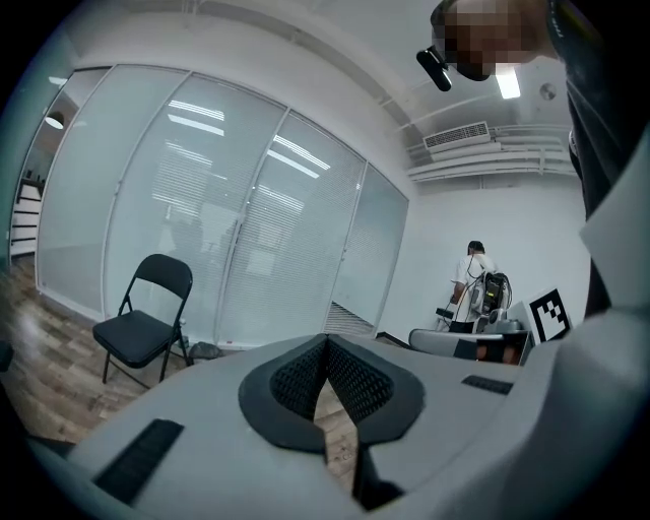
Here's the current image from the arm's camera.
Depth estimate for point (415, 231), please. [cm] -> About 235 cm
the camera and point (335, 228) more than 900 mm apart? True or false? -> True
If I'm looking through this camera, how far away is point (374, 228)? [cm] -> About 198 cm
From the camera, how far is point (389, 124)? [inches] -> About 77 in
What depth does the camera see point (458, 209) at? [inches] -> About 76 in
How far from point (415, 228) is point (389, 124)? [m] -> About 1.83 m
